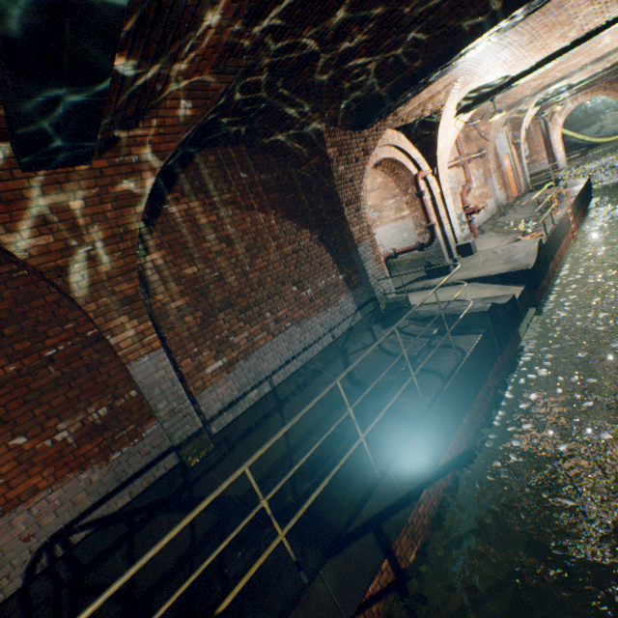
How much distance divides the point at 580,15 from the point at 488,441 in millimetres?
8241

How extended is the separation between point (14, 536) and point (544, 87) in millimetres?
17065

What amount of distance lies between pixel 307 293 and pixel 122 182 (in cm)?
356

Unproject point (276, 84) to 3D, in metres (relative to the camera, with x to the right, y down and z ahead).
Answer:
(-0.42, -2.94, 4.05)

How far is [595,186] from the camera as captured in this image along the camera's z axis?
20.3 metres

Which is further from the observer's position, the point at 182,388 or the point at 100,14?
the point at 182,388

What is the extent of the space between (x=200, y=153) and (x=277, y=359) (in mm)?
3660

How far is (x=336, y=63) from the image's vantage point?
4.07m

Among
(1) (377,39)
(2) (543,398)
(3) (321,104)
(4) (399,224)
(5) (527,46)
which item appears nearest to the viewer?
(1) (377,39)

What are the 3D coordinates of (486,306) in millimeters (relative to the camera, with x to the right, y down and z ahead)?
(3441, -47, 6000)

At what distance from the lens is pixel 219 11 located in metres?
2.41

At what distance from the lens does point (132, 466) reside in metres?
3.94

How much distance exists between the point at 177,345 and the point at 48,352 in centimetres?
141

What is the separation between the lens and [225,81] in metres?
3.37

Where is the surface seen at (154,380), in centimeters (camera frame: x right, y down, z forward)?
(-202, 94, 402)

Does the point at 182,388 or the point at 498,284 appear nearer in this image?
the point at 182,388

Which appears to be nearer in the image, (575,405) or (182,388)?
(182,388)

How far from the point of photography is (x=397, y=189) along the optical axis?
10.8 m

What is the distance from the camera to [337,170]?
6.14 metres

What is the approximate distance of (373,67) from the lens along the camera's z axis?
4.36 m

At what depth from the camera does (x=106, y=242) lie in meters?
3.57

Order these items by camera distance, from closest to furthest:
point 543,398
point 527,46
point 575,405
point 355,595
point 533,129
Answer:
1. point 355,595
2. point 527,46
3. point 543,398
4. point 575,405
5. point 533,129

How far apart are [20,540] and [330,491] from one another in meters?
3.31
